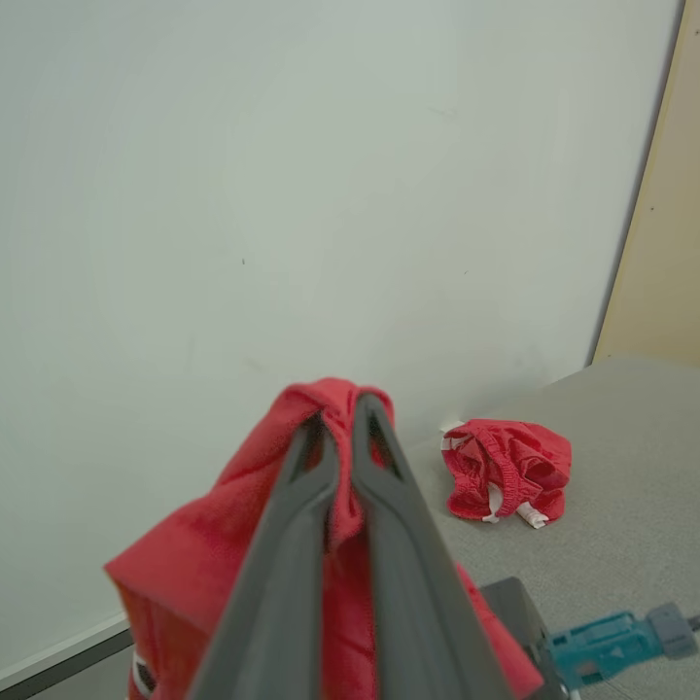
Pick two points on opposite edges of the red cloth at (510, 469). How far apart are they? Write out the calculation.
Physical span ≈ 14.1 cm
Edge pixels: (448, 469), (568, 470)
Span in pixels = √((568 - 448)² + (470 - 469)²) = 120 px
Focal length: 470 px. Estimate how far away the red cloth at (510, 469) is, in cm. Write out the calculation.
Distance = focal length · physical span / span in pixels = 470 · 14.1 / 120 = 55.2 cm
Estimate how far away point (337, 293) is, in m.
0.814
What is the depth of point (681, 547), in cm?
51.4
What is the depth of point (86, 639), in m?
0.689
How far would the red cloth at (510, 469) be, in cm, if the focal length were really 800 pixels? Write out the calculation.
Distance = focal length · physical span / span in pixels = 800 · 14.1 / 120 = 94.0 cm
